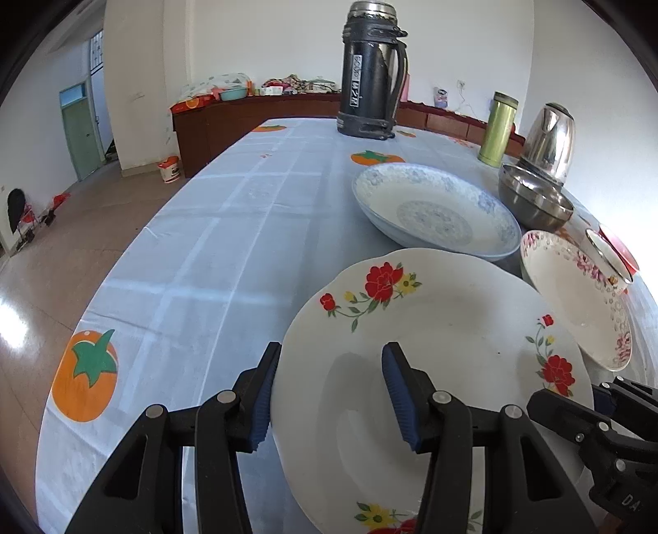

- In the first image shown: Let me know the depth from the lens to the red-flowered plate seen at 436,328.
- About 14.6 cm
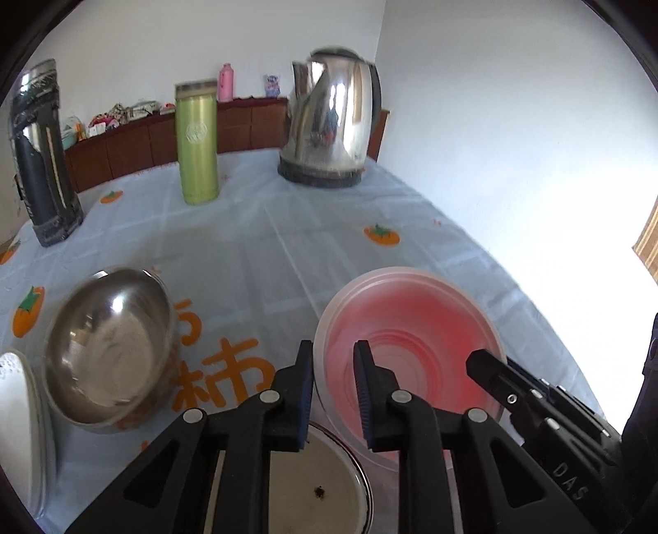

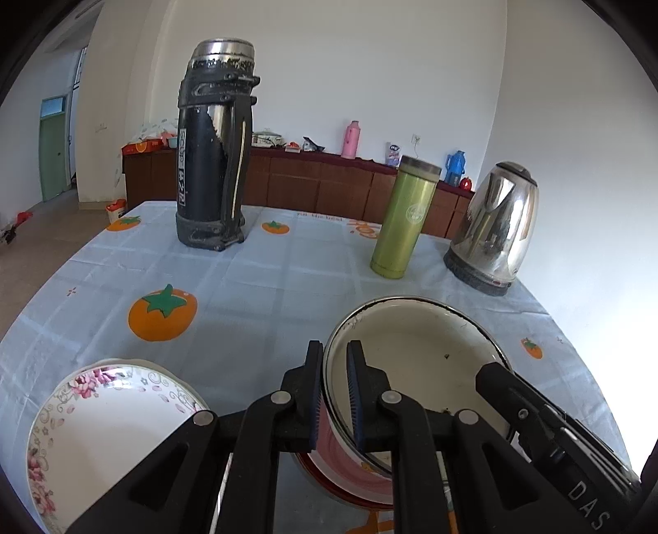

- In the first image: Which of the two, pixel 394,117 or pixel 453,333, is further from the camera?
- Pixel 394,117
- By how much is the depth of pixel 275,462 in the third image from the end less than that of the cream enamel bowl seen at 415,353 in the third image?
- 5.2 cm
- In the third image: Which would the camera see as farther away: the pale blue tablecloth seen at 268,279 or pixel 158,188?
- Pixel 158,188
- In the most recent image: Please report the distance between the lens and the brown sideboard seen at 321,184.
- About 195.1 cm
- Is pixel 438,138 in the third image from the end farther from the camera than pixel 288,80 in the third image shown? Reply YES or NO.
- NO
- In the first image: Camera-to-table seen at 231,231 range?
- About 21.8 cm
